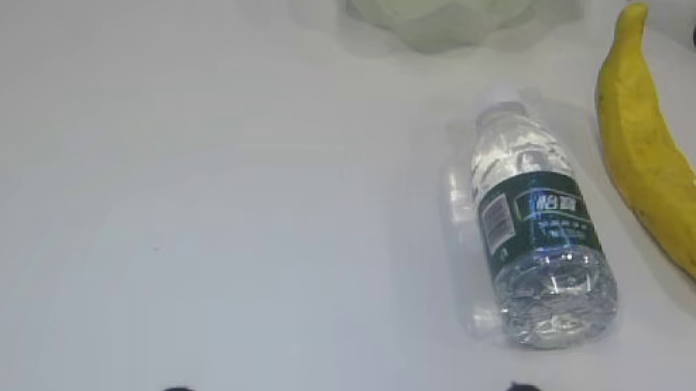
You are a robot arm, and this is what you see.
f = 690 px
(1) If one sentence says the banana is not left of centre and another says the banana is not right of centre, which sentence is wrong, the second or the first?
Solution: the second
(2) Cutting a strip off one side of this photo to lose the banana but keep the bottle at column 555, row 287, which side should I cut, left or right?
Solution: right
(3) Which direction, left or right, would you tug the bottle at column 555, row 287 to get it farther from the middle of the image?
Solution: right
